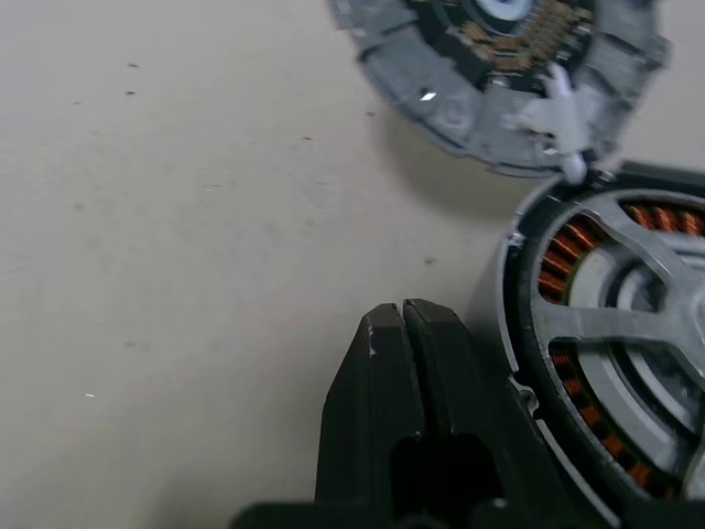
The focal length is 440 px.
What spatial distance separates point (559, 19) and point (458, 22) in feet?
0.086

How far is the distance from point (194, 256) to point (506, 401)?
0.266 feet

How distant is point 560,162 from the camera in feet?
0.337

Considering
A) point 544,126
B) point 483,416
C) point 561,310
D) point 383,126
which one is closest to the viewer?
point 483,416

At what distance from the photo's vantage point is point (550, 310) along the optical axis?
8.4cm

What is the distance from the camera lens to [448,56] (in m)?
0.107

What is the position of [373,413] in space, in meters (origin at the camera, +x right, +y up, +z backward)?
(0.003, -0.021, -0.062)

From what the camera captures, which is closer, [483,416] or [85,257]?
[483,416]

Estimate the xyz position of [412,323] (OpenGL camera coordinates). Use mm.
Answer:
(12, -12, -88)

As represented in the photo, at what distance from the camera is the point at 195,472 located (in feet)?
0.287

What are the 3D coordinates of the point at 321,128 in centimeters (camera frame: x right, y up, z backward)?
(-1.0, 4.4, -13.9)

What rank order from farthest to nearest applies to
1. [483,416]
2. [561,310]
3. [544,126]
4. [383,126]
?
[383,126], [544,126], [561,310], [483,416]

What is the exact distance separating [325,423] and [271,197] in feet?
0.235

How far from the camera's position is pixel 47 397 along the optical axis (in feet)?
0.299

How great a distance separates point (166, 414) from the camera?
92mm

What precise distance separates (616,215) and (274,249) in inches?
3.21

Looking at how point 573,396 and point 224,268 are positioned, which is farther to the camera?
point 224,268

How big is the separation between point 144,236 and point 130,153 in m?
0.030

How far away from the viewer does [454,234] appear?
12.4cm

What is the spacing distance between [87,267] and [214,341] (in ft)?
0.125

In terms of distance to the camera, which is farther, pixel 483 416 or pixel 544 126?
pixel 544 126

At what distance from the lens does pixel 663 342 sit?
0.269ft

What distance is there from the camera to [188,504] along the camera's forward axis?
8.5 cm
